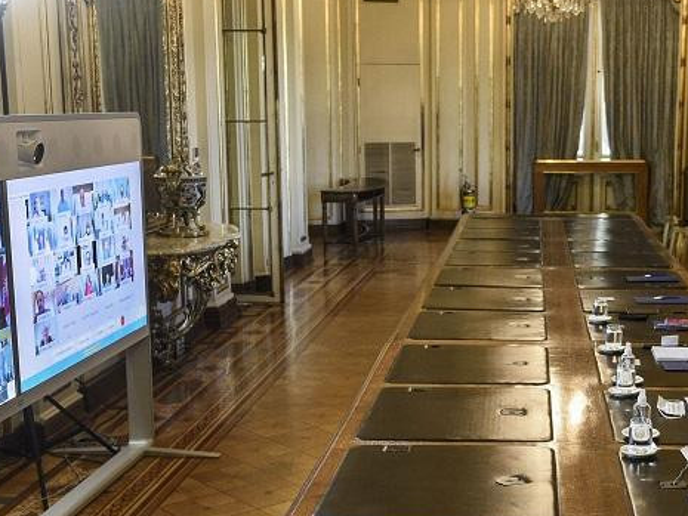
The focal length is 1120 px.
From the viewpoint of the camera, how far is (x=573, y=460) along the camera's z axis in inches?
115

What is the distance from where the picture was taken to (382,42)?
1381 centimetres

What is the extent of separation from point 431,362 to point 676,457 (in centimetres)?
135

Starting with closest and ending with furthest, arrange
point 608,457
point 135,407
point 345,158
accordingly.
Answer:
point 608,457 < point 135,407 < point 345,158

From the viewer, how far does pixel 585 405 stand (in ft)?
11.3

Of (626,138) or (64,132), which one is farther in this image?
(626,138)

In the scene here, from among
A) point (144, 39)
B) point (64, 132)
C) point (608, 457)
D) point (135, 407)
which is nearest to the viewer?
point (608, 457)

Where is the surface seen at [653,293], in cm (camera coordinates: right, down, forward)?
(154, 18, 547)

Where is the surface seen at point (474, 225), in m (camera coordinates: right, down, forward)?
(1.01, -0.25, 8.63)

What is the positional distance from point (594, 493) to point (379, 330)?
221 inches

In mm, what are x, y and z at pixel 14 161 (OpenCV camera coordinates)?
(-1130, -329, 3988)

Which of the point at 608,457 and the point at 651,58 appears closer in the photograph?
the point at 608,457

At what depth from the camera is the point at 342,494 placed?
2724mm

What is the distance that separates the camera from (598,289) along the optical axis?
5670mm

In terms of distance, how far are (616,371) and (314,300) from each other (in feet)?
19.3

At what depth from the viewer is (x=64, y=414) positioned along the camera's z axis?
5.74 m

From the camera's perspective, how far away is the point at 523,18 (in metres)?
13.9

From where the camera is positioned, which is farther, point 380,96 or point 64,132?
point 380,96

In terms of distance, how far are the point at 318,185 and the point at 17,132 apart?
9.15m

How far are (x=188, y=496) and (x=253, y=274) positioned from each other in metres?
4.74

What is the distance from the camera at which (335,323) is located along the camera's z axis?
8507 millimetres

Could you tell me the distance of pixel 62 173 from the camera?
4342 millimetres

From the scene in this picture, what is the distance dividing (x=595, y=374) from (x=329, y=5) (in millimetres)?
9639
